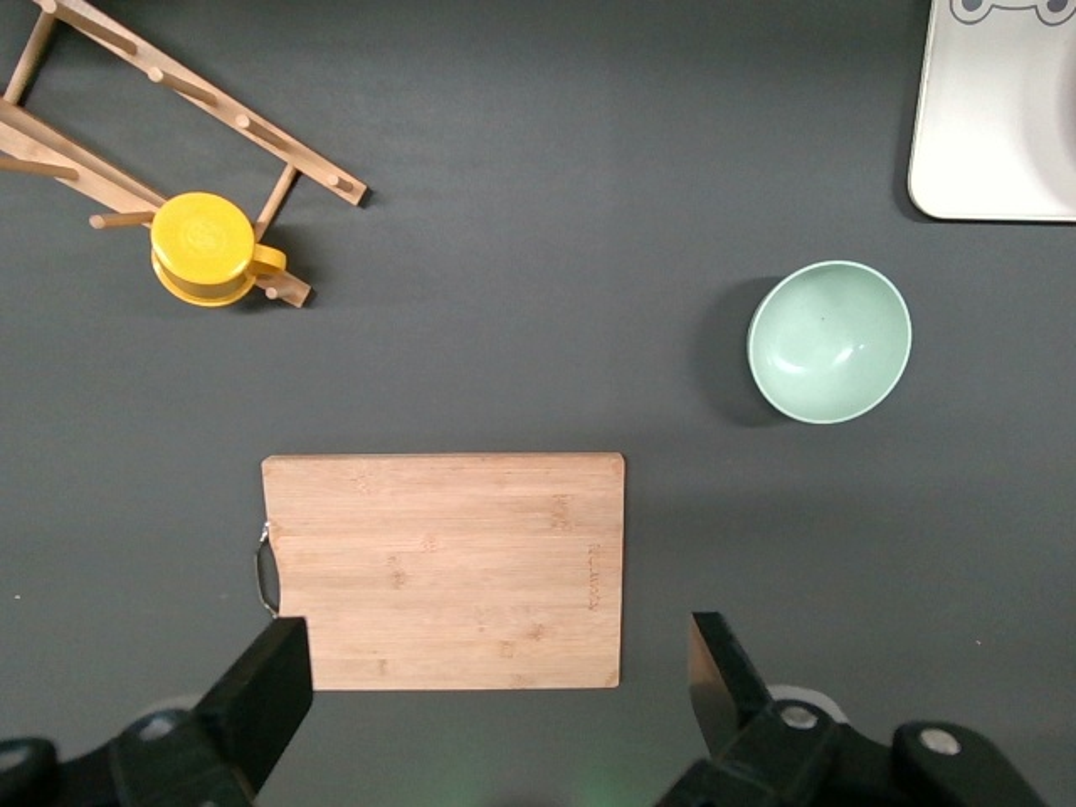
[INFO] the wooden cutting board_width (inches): 12.8
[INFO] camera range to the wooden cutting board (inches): 24.2
